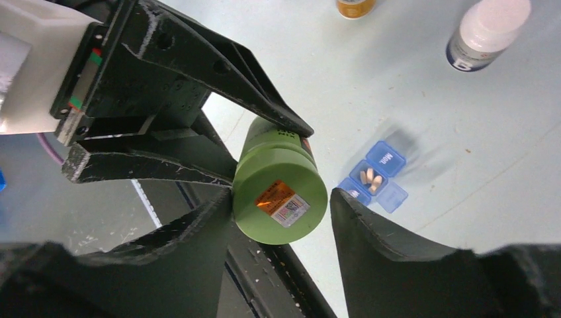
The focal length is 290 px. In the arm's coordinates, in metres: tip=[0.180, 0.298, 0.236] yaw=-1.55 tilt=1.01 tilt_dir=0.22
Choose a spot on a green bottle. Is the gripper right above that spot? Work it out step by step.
Green bottle: at (279, 187)
Going straight down, the gripper lands at: (334, 189)
Gap right in the picture ≈ 0.002 m
Gap up in the picture ≈ 0.003 m
Picture right, in the arm's axes = (cos(yaw), sin(yaw)) = (cos(-1.55), sin(-1.55)) = (0.021, -1.000)
Picture up, in the arm's axes = (-sin(yaw), cos(yaw)) = (1.000, 0.021)
Move = gap right × picture right + gap up × picture up = 0.002 × (0.021, -1.000) + 0.003 × (1.000, 0.021) = (0.003, -0.002) m
Target = tip + move = (0.180, 0.298) + (0.003, -0.002) = (0.183, 0.296) m
Distance to move = √(0.003² + (-0.002)²) = 0.004 m
Lined up (within 0.02 m)? 0.004 < 0.02, so yes
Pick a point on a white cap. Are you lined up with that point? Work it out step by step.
White cap: at (495, 18)
Going straight down, the gripper lands at: (334, 189)
Gap right in the picture ≈ 0.151 m
Gap up in the picture ≈ 0.146 m
Picture right, in the arm's axes = (cos(yaw), sin(yaw)) = (cos(-1.55), sin(-1.55)) = (0.021, -1.000)
Picture up, in the arm's axes = (-sin(yaw), cos(yaw)) = (1.000, 0.021)
Move = gap right × picture right + gap up × picture up = 0.151 × (0.021, -1.000) + 0.146 × (1.000, 0.021) = (0.149, -0.148) m
Target = tip + move = (0.180, 0.298) + (0.149, -0.148) = (0.329, 0.150) m
Distance to move = √(0.149² + (-0.148)²) = 0.210 m
Lined up (within 0.02 m)? 0.210 ≥ 0.02, so no
